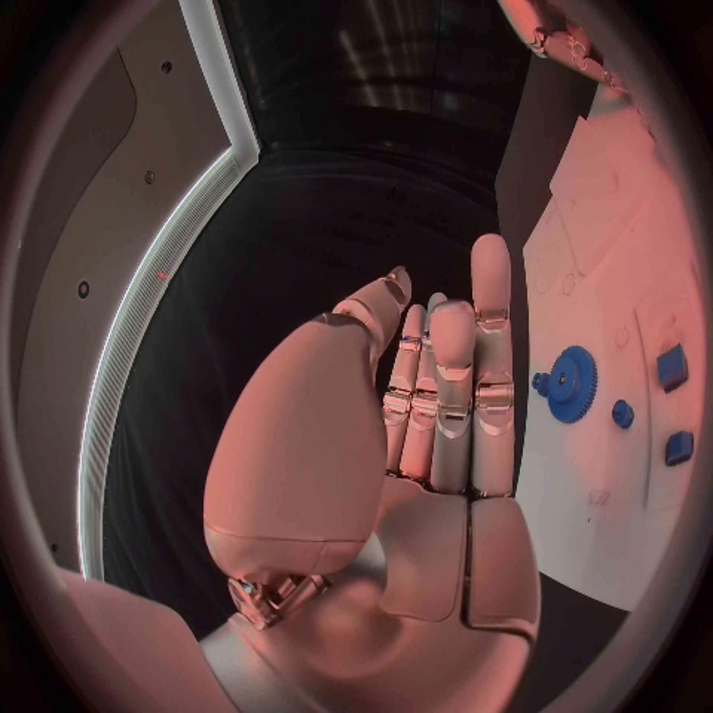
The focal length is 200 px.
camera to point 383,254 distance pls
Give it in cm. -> Roughly 68.9 centimetres from the viewpoint.
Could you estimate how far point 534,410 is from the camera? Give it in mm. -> I'd say 200 millimetres.
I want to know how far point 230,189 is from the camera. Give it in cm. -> The depth is 107.9 centimetres.
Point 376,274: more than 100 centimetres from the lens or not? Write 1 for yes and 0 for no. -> 0
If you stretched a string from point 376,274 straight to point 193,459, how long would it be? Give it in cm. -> Best guess: 90.8 centimetres.
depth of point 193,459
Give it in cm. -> It's about 60.0 centimetres away.
